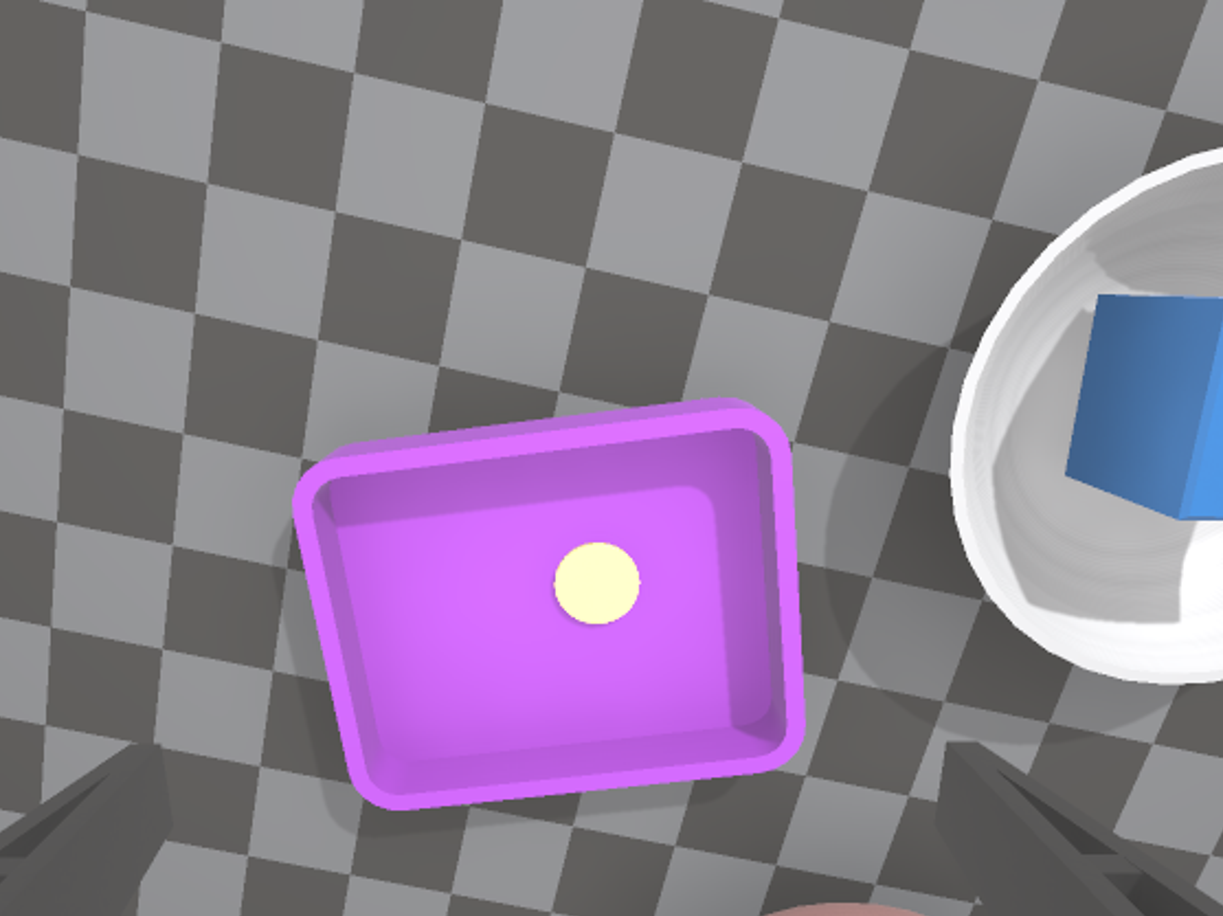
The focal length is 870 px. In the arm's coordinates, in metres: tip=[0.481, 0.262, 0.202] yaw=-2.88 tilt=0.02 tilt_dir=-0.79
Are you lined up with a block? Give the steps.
Block: pixel (1169, 405)
Going straight down, the gripper lands at: (556, 516)
Offset right in the picture ≈ 0.134 m
Offset up in the picture ≈ 0.036 m
Picture right, in the arm's axes = (cos(yaw), sin(yaw)) = (cos(-2.88), sin(-2.88)) = (-0.966, -0.259)
Picture up, in the arm's axes = (-sin(yaw), cos(yaw)) = (0.259, -0.966)
Move = offset right × picture right + offset up × picture up = 0.134 × (-0.966, -0.259) + 0.036 × (0.259, -0.966) = (-0.120, -0.069) m
Target = tip + move = (0.481, 0.262) + (-0.120, -0.069) = (0.361, 0.193) m
Distance to move = √((-0.120)² + (-0.069)²) = 0.138 m
Lined up (within 0.02 m)? 0.138 ≥ 0.02, so no
